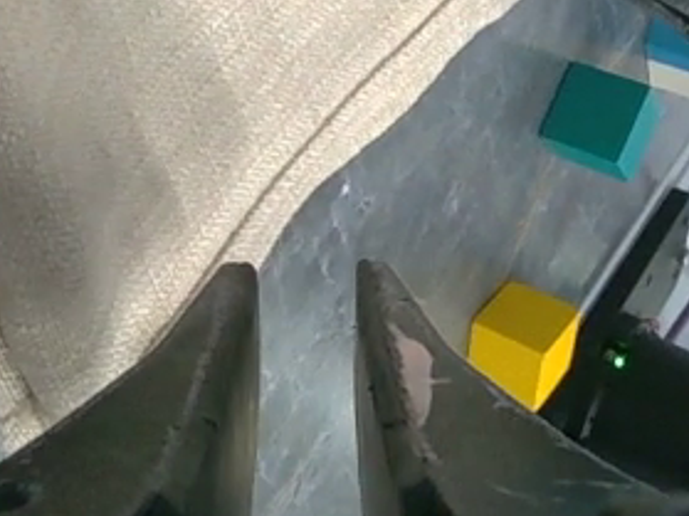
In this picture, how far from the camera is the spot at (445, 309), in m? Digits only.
0.311
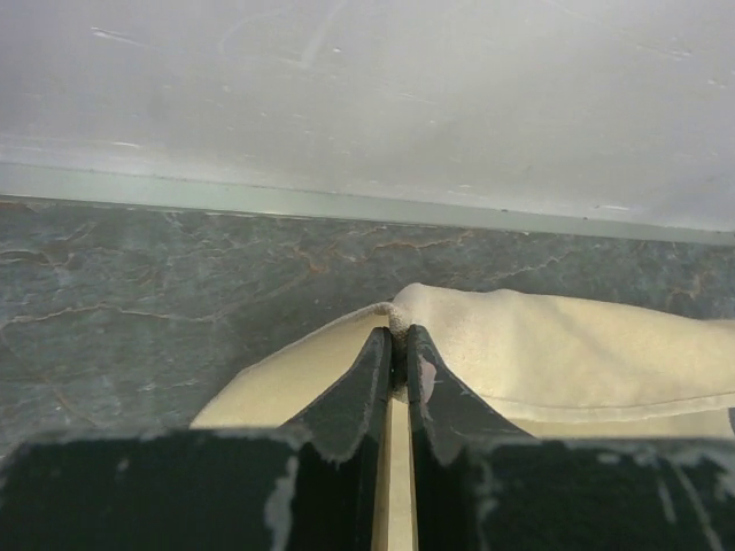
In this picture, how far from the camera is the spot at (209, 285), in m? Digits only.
0.323
